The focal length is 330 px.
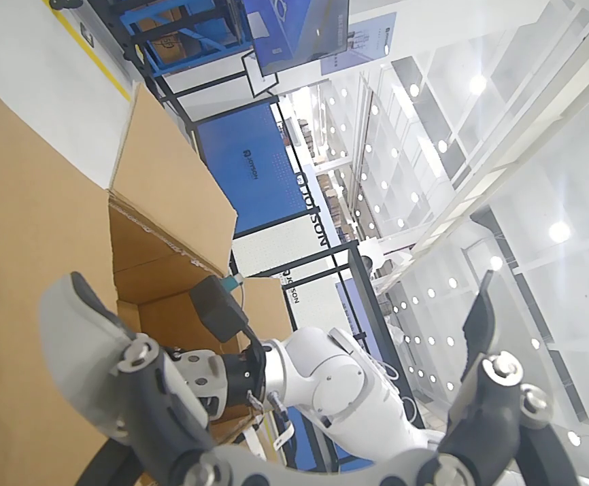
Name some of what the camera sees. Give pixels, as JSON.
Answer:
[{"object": "box", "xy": [46, 279]}]

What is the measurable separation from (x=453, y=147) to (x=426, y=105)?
815 mm

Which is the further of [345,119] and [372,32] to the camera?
[345,119]

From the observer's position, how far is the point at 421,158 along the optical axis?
5.57m

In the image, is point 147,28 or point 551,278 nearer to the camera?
point 147,28

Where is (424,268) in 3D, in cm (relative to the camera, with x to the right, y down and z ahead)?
(284.6, 54.8, 691.8)

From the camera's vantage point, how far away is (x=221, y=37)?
287.9 centimetres

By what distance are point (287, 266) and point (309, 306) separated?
6.840 ft

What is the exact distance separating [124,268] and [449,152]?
5.74m

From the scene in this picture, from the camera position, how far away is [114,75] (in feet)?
7.86

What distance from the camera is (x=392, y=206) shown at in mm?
6525

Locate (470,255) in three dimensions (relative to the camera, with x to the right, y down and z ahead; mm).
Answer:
(3392, 239, 5948)

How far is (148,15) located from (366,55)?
7.113 ft

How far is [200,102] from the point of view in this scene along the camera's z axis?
11.971ft

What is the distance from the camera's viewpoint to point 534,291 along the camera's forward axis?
480.3 cm

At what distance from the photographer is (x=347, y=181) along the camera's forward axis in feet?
20.68

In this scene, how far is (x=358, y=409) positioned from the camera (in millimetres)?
374
